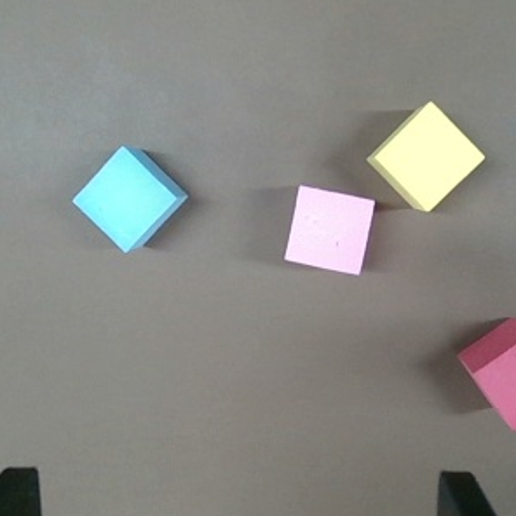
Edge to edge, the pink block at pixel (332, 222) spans 6 cm.
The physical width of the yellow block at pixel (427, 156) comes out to 7 cm.
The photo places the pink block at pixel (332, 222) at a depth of 53 cm.
